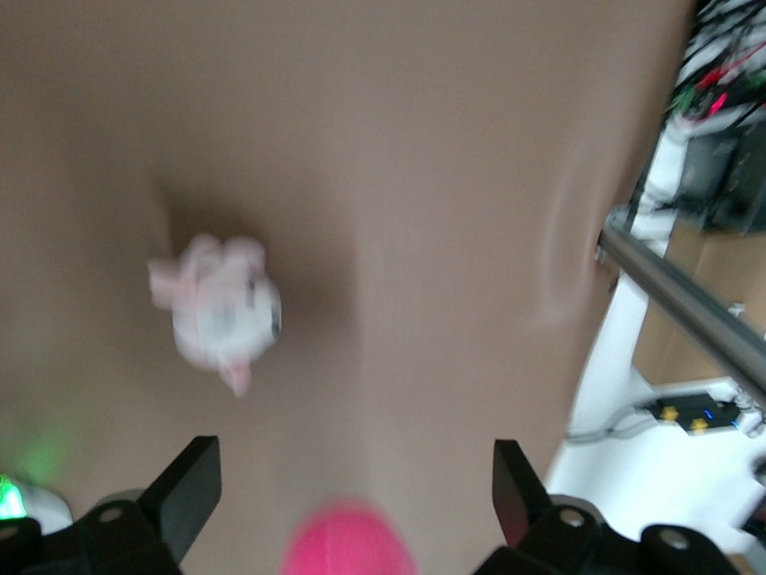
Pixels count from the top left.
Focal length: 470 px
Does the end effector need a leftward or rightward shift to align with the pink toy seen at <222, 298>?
Left.
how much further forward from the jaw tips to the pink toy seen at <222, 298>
About 30.0 centimeters.
